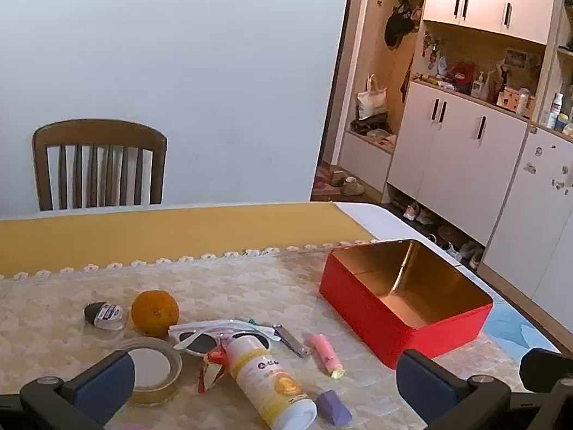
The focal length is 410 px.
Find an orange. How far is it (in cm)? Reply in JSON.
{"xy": [153, 310], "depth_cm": 42.4}
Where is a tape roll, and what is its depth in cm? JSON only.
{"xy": [156, 359], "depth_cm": 39.3}
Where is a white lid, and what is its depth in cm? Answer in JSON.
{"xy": [298, 416], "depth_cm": 33.9}
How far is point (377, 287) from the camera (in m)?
0.623
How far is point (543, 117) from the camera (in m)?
1.765
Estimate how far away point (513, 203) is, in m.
1.974
